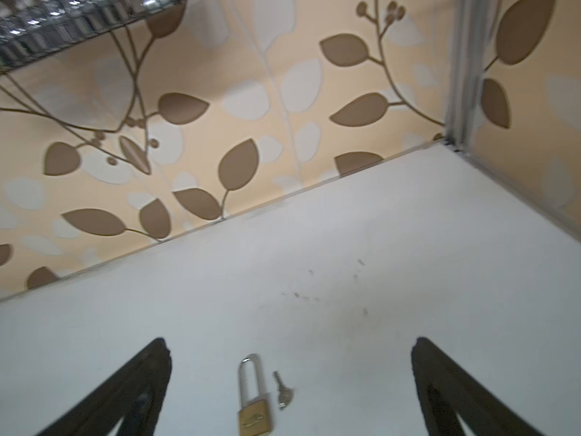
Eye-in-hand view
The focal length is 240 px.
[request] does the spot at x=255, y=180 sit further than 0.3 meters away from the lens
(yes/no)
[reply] Yes.
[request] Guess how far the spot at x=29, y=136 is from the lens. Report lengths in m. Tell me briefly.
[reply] Somewhere near 0.416 meters.
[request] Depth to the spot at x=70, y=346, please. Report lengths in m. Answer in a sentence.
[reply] Its depth is about 0.412 meters.
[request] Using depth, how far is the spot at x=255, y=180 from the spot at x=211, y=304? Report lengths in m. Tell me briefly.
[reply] Just about 0.245 meters.
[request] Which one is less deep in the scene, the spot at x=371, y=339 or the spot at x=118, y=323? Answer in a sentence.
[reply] I'd say the spot at x=371, y=339.
